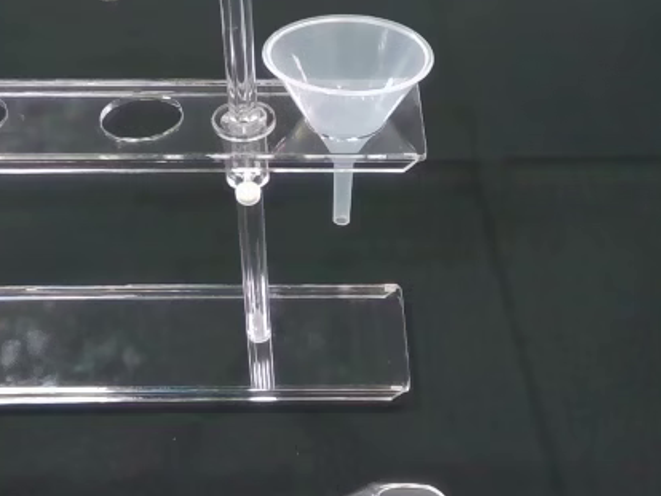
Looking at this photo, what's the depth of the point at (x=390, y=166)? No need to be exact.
~51 cm.

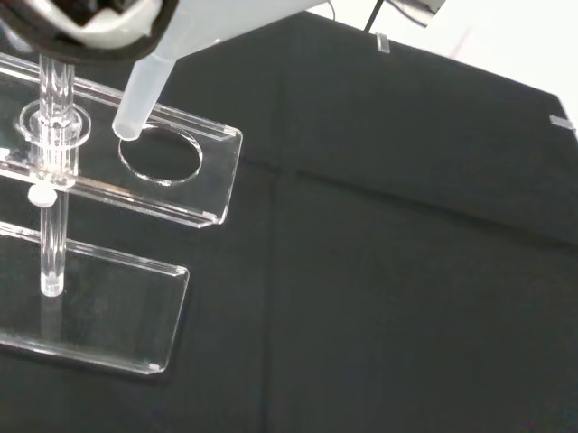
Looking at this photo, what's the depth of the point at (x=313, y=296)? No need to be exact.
~51 cm.

